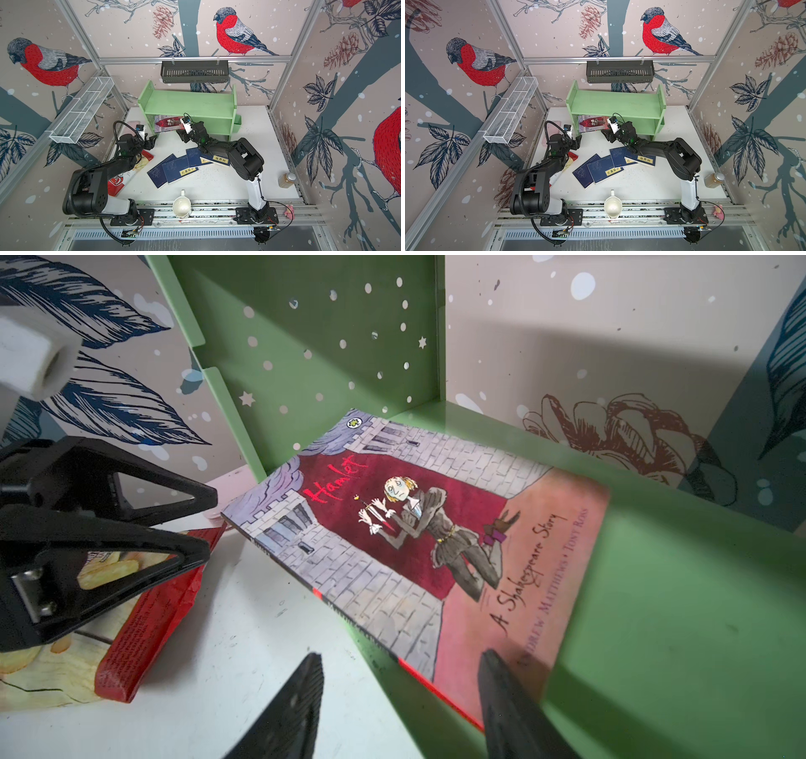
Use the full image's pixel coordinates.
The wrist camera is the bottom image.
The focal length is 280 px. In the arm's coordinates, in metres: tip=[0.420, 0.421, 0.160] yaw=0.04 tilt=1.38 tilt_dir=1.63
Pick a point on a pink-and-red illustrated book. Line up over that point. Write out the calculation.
Pink-and-red illustrated book: at (392, 534)
Going straight down, the gripper lands at: (405, 685)
Gap right in the image ≈ -0.005 m
Gap up in the image ≈ 0.068 m
Image right, in the arm's axes = (cos(yaw), sin(yaw)) = (cos(0.04), sin(0.04)) = (0.999, 0.040)
Image up, in the arm's axes = (-sin(yaw), cos(yaw)) = (-0.040, 0.999)
Move = gap right * image right + gap up * image up = -0.005 * (0.999, 0.040) + 0.068 * (-0.040, 0.999) = (-0.008, 0.068) m
New position = tip + move = (0.420, 0.421) + (-0.008, 0.068) = (0.412, 0.489) m
Length of the move = sqrt((-0.008)^2 + 0.068^2) = 0.068 m
Lined up to begin with (within 0.02 m)? 0.068 >= 0.02, so no
